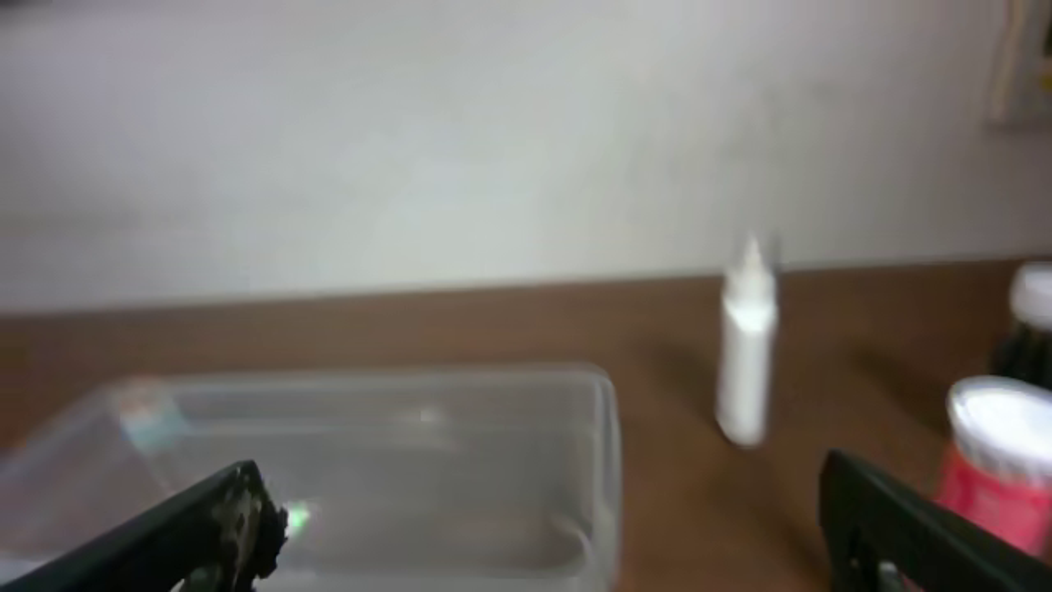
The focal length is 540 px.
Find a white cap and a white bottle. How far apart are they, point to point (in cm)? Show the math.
White cap: pixel (995, 444), depth: about 15.7 cm
White bottle: pixel (747, 344), depth: about 32.5 cm
Offset in the image plane: about 1.4 cm
Depth offset = 32.5 - 15.7 = 16.8 cm
Total distance = sqrt(offset in the image plane^2 + depth offset^2) = sqrt(1.4^2 + 16.8^2) = 16.9 cm
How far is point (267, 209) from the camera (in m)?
0.665
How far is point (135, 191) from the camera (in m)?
0.684
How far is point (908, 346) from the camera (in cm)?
43.1
